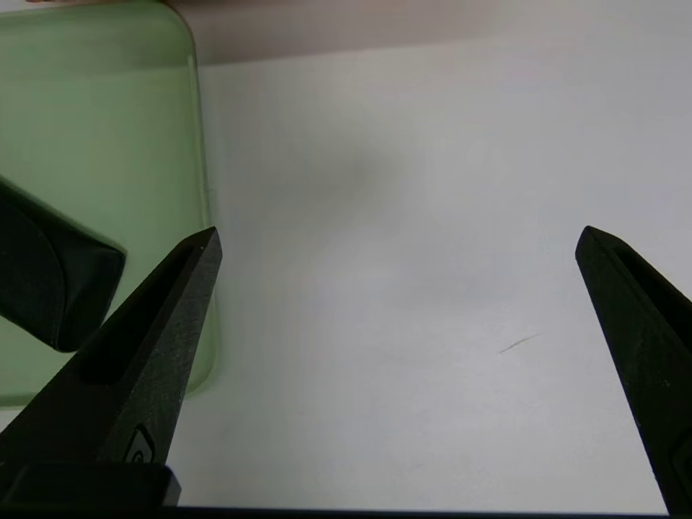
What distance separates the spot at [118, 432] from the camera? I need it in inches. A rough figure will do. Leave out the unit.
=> 3
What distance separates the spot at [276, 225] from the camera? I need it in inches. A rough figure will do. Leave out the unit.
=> 13
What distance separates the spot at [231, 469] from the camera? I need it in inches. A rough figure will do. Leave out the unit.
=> 13
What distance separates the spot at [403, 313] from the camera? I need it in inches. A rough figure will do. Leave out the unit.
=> 12
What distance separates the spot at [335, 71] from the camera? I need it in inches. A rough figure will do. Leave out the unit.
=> 12
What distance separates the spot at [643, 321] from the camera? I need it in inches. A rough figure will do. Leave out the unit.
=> 3
